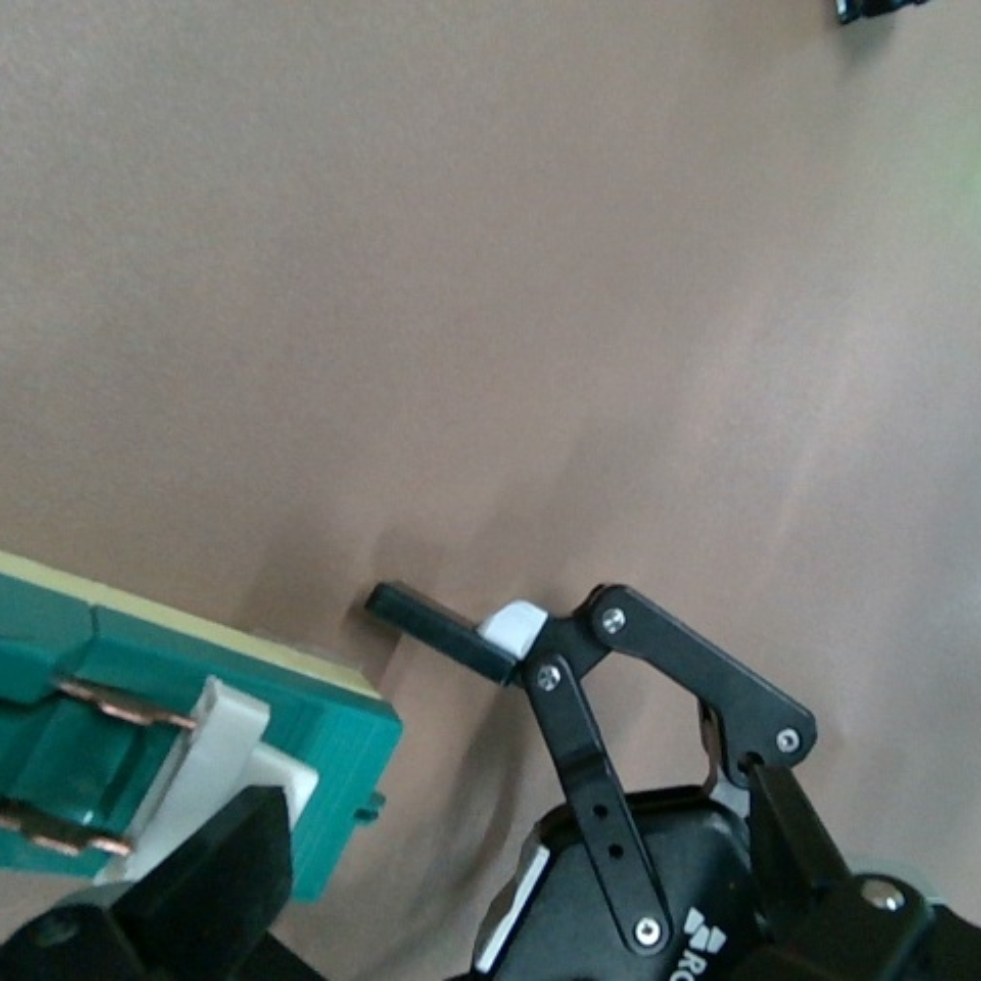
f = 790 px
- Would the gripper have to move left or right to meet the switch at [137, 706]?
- That's left.
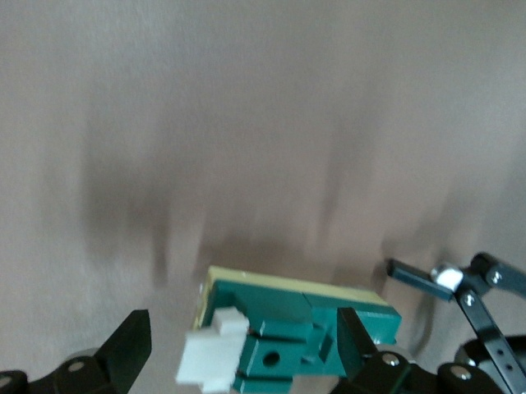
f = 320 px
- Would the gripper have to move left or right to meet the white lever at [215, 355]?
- That's left.
